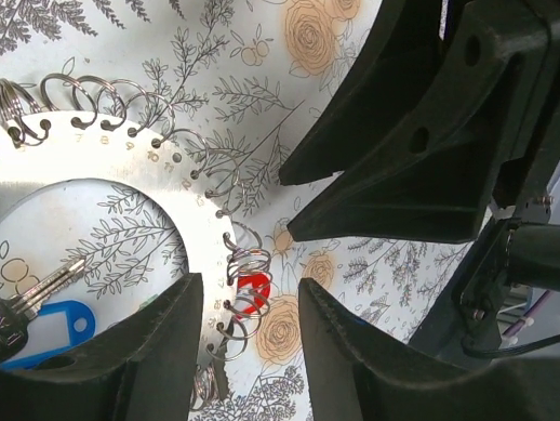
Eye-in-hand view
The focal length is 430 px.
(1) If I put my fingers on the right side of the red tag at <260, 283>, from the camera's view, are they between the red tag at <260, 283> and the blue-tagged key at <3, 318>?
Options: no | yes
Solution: no
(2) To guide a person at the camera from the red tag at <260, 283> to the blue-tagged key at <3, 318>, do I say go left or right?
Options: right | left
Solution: left
